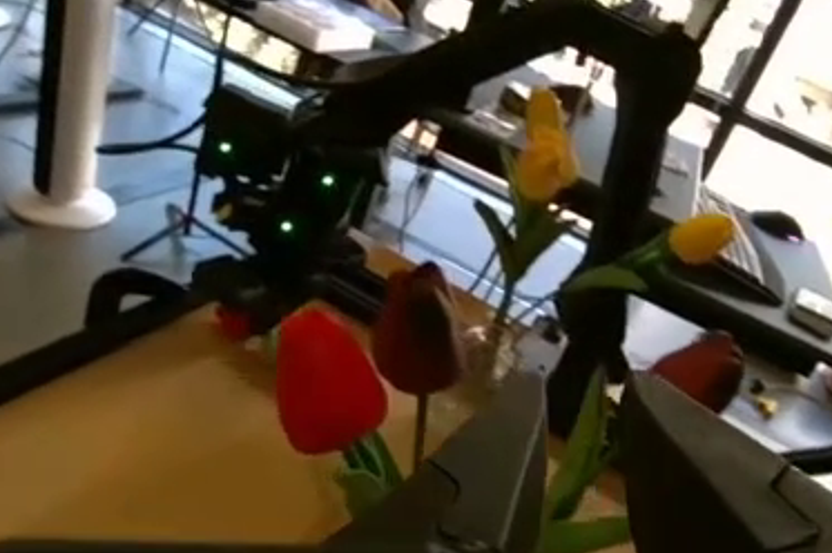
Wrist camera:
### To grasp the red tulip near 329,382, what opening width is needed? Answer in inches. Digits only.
1.2

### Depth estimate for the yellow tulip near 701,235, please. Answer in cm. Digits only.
51.3

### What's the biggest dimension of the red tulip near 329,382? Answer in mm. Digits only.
45

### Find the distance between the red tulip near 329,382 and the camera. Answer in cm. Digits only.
22.1

